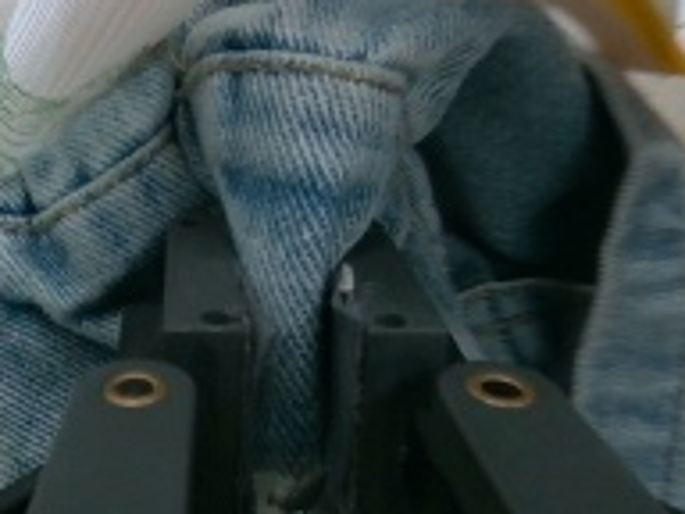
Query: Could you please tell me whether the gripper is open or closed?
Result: The gripper is closed on a fold of fabric.
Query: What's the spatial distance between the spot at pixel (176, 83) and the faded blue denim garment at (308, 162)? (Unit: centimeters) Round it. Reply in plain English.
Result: As the crow flies, the spot at pixel (176, 83) to the faded blue denim garment at (308, 162) is 2 cm.
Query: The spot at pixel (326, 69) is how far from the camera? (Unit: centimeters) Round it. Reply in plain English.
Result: The camera is separated from the spot at pixel (326, 69) by 9 cm.
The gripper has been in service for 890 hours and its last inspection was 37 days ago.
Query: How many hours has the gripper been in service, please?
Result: The gripper has been in service for 890 hours.
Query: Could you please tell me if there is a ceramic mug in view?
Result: No, there isn't.
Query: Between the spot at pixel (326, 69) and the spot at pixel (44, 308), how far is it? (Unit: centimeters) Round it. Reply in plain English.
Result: distance from the spot at pixel (44, 308) to the spot at pixel (326, 69) is roughly 5 cm
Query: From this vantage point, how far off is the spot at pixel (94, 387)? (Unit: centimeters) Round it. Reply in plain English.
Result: In this image, the depth of the spot at pixel (94, 387) is roughly 7 cm.
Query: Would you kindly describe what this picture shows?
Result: A dark gripper with two brass-ringed holes is holding a bunched-up piece of faded blue denim, with a white ribbed item at the top left and something yellow-orange at the top right.
